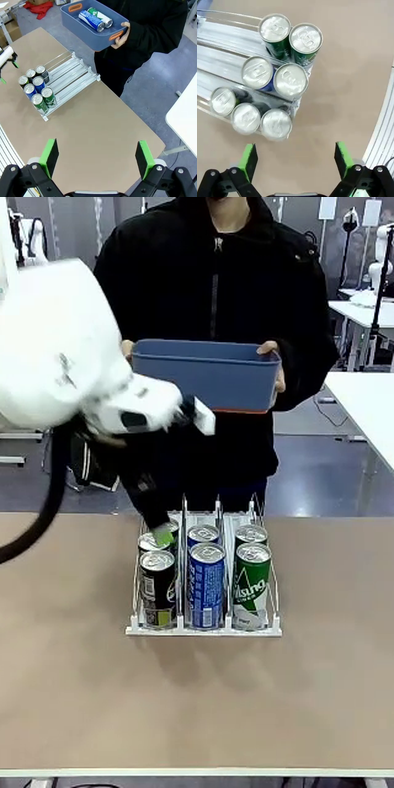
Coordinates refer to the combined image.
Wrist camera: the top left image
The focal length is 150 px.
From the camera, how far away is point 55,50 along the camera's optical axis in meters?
0.905

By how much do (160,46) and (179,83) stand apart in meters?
1.660

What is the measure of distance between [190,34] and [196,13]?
757 mm

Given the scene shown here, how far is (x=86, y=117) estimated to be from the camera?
2.391ft

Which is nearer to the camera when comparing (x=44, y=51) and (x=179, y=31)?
(x=179, y=31)

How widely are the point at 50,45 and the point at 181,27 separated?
0.798 m

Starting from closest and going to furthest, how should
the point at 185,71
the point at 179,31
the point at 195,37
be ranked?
the point at 179,31 < the point at 185,71 < the point at 195,37

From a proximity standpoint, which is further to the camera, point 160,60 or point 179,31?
point 160,60

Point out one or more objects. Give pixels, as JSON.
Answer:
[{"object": "blue tub", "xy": [78, 29]}]

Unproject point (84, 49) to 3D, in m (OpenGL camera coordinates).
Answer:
(-0.199, 0.715, -2.082)

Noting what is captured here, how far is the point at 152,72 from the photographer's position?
6.661 feet

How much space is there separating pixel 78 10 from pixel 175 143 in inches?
69.61

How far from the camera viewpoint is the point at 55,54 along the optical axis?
2.915 feet

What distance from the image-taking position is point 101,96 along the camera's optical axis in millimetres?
787

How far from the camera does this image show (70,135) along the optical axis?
0.684 metres

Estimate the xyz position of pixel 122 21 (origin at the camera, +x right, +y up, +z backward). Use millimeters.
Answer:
(106, 339, -589)

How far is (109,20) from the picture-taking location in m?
0.593

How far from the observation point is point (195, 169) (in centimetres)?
146.9
